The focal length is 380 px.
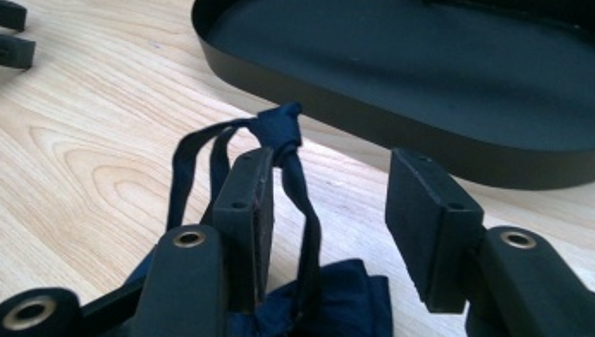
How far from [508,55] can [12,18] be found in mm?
407

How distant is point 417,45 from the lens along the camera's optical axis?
24.9cm

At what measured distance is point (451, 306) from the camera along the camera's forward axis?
0.263ft

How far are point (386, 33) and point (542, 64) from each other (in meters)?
0.100

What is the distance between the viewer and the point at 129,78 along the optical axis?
276 millimetres

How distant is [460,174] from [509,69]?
9.0 cm

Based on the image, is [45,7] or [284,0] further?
[45,7]

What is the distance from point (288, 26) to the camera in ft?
0.932

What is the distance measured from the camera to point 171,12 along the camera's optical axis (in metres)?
0.328

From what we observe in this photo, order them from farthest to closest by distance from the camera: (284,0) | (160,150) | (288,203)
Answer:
(284,0)
(160,150)
(288,203)

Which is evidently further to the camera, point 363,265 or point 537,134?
point 537,134

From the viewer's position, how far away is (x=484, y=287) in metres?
0.069

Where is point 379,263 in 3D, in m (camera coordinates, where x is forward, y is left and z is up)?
(0.165, -0.036, -0.042)

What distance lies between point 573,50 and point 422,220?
0.220 metres

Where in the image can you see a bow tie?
(315,308)

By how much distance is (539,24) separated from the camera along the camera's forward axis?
0.802 feet

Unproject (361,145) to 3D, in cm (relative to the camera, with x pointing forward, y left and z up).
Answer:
(20.6, -3.6, 1.3)

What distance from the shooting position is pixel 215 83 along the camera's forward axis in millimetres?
258
